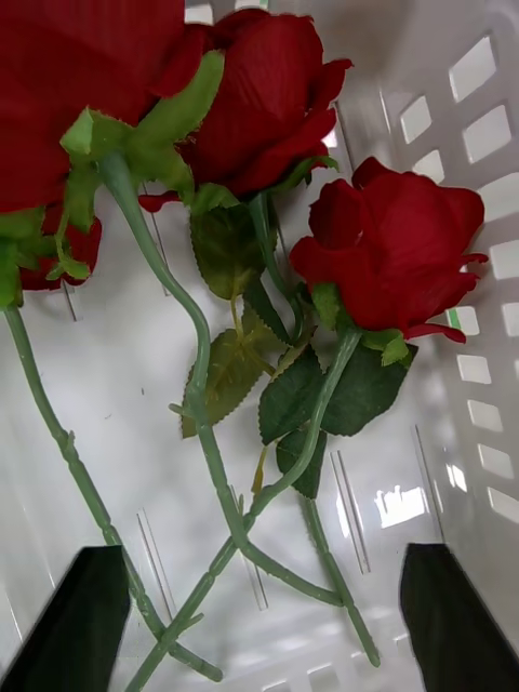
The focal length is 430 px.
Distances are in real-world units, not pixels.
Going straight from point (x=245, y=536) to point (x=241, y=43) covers 217 mm.
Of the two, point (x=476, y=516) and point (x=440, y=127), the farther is point (x=476, y=516).
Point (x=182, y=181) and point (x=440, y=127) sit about 123 mm from each other.
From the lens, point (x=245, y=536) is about 223 mm away.
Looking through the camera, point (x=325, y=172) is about 217 mm away.
